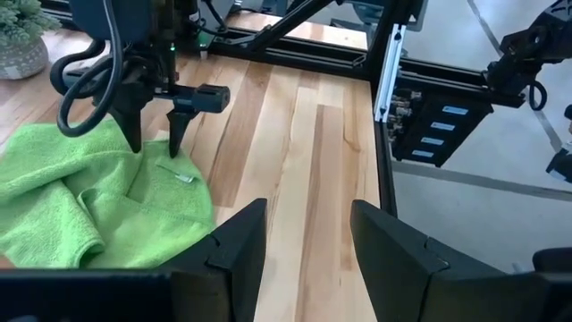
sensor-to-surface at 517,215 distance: 1.4 m.
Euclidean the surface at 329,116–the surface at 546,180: 1.7 m.
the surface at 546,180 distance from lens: 1.5 m.
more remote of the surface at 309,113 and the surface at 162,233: The surface at 309,113.
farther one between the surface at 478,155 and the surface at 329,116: The surface at 478,155.
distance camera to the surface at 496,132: 1.7 m.
